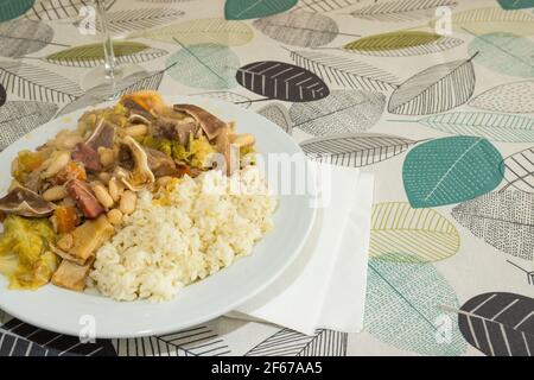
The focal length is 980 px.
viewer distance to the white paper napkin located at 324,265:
0.709 m.
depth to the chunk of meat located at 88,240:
0.673 m.
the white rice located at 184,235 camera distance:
0.677 m.
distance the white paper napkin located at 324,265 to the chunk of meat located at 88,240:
0.169 m.
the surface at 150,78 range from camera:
0.942 m.
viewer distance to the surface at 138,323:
0.644 m.
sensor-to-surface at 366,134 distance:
0.847 m.
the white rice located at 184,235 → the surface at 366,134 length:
0.235 m.
